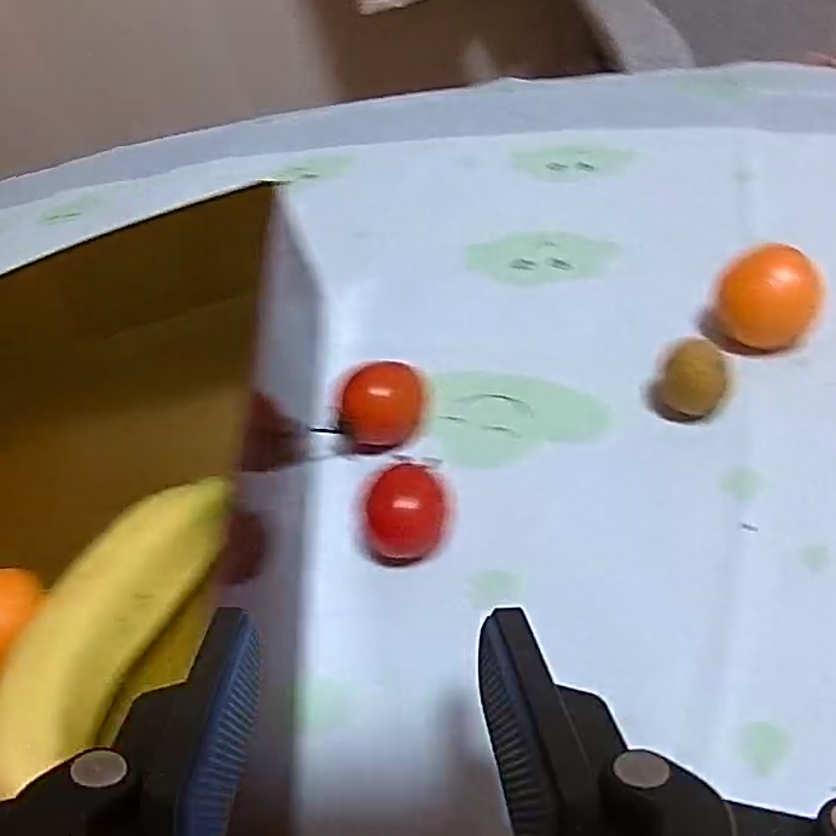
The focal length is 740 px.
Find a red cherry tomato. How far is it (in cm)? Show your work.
Pixel: (406, 504)
Edge pixels: (405, 462), (405, 562)
Size in the image = 562 - 462 = 100 px
Physical size ≈ 2.8 cm
Distance from the camera = focal length * physical size / size in the image = 740 * 2.8 / 100 = 20.7 cm
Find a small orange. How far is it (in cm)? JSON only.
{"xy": [768, 302], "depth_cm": 21.8}
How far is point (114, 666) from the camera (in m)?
0.184
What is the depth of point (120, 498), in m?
0.262
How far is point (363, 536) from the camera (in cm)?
22.4
